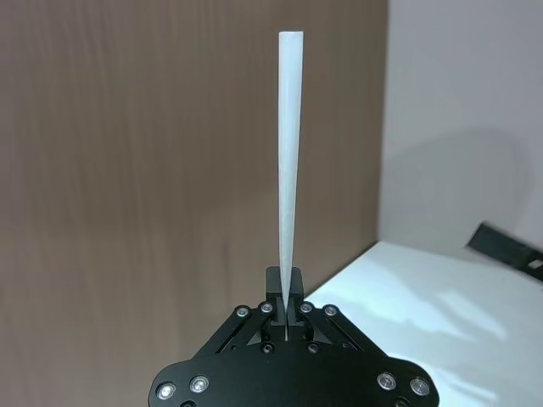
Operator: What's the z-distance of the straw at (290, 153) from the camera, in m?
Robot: 0.14 m
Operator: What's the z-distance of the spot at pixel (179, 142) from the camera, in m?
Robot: 0.34 m
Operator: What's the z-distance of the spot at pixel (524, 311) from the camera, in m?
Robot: 0.57 m
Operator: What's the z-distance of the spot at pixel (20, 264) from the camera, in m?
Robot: 0.24 m
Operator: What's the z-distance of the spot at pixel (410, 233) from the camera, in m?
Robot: 0.72 m
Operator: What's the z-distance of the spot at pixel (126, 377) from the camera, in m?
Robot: 0.34 m
